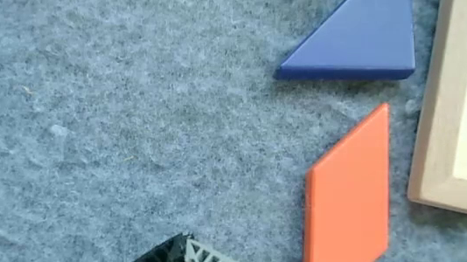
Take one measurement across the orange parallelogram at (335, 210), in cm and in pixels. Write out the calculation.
Real size ≈ 2.6 cm
Endpoints: (305, 210), (388, 210)
Size in the image = 388 - 305 = 83 px
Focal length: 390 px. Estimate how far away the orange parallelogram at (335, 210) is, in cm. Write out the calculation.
Depth = focal length × real size / size in the image = 390 × 2.6 / 83 = 12.2 cm
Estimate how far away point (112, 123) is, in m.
0.14
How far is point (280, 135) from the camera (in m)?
0.14
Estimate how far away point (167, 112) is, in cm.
13.8
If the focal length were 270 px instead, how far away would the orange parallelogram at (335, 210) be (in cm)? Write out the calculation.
Depth = focal length × real size / size in the image = 270 × 2.6 / 83 = 8.5 cm
